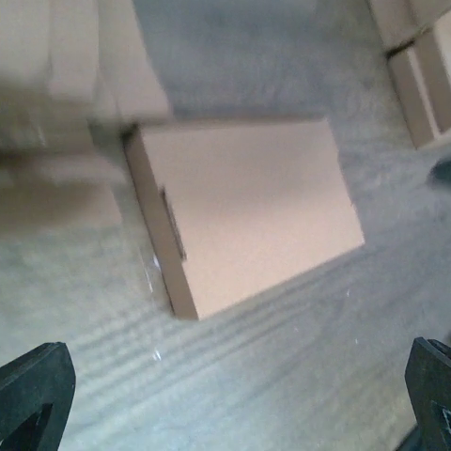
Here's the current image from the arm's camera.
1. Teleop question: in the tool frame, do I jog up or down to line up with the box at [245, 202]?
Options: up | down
down
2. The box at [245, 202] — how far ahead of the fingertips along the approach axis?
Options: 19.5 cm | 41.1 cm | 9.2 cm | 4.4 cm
19.5 cm
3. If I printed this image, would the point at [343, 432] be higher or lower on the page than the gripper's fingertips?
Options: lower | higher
lower
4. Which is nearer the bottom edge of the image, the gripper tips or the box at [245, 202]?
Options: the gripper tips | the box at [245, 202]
the gripper tips
